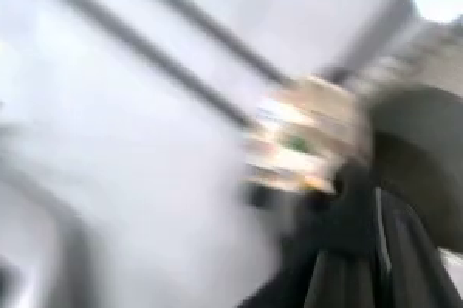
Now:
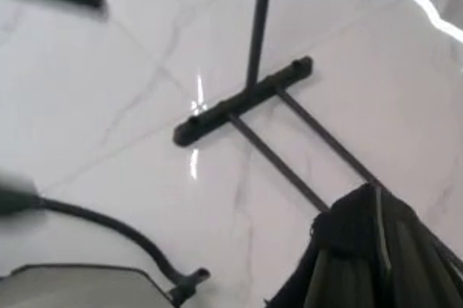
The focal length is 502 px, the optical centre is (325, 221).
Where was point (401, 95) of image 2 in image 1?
out of view
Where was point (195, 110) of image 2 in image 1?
out of view
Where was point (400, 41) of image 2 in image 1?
out of view
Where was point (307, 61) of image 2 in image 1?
out of view
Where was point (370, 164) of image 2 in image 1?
out of view
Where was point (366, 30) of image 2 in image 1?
out of view
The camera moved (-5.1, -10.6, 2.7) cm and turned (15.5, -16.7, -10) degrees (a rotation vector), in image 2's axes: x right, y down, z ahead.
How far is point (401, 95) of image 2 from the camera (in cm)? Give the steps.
Same point in image 1: out of view, so can't triangulate
Estimated depth ~ 131.8 cm
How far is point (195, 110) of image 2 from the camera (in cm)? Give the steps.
Same point in image 1: out of view, so can't triangulate
Estimated depth ~ 112.9 cm
